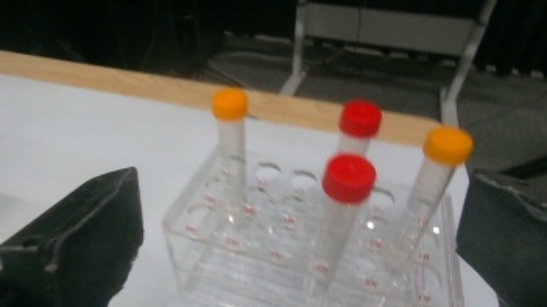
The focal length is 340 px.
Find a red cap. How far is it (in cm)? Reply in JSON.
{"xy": [348, 181], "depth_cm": 13.4}
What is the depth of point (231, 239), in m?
0.184
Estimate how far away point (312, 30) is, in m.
1.652
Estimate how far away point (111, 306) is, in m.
0.224
